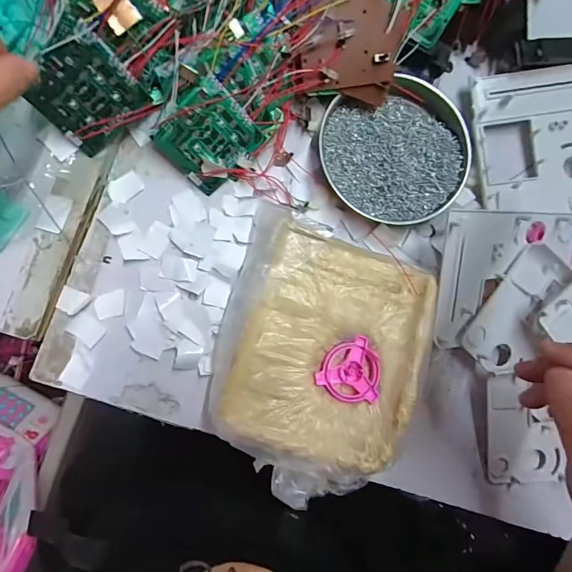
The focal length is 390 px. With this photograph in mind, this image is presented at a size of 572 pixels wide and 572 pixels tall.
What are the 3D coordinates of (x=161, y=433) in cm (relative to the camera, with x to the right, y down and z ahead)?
(-13.7, 16.2, 42.6)

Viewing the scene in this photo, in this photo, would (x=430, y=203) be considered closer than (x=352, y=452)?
No

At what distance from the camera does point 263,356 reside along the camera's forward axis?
1.037 ft

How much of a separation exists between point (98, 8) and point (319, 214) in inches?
8.78

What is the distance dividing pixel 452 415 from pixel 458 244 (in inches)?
6.42

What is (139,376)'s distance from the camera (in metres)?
0.331

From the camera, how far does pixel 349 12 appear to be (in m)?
0.310

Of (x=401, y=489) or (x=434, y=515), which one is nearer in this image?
(x=401, y=489)

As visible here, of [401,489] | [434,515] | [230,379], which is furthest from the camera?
[434,515]

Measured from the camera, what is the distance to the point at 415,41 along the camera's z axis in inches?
13.28

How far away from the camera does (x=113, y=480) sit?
39.7 cm

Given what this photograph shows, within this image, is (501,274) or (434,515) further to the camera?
(434,515)

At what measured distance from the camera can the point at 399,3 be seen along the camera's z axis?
0.314 m

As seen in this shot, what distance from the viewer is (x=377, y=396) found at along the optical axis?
1.076 feet

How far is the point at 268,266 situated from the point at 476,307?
0.188 metres

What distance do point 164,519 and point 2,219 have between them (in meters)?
0.321

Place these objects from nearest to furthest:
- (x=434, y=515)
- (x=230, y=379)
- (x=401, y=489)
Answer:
(x=230, y=379), (x=401, y=489), (x=434, y=515)

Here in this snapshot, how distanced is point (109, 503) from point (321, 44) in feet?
1.538

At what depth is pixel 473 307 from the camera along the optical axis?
13.42 inches

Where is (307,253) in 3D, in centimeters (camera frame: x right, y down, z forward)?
(1.8, -2.7, 32.6)

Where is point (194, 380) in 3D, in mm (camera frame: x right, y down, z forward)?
(-79, 82, 334)

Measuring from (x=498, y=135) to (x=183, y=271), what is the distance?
34.7 cm

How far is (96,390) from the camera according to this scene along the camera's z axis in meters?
0.327
